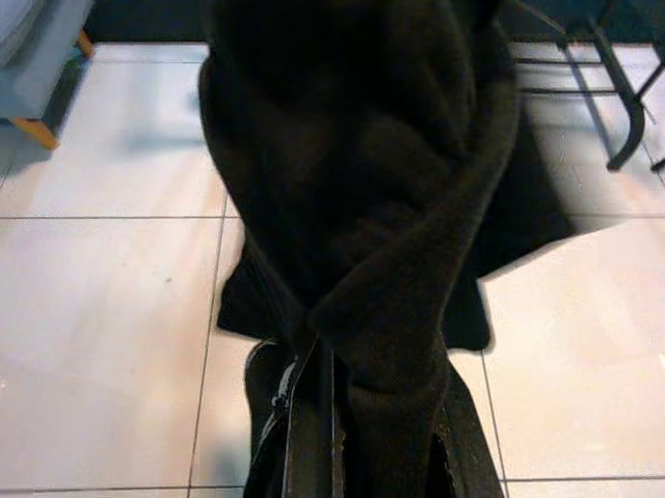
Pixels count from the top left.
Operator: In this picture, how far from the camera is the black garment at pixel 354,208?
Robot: 2.9 inches
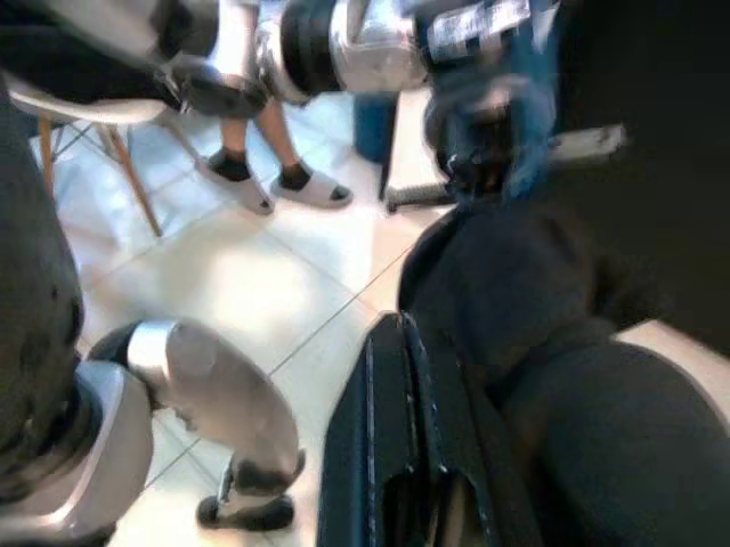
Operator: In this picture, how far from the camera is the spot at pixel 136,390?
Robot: 14.4 inches
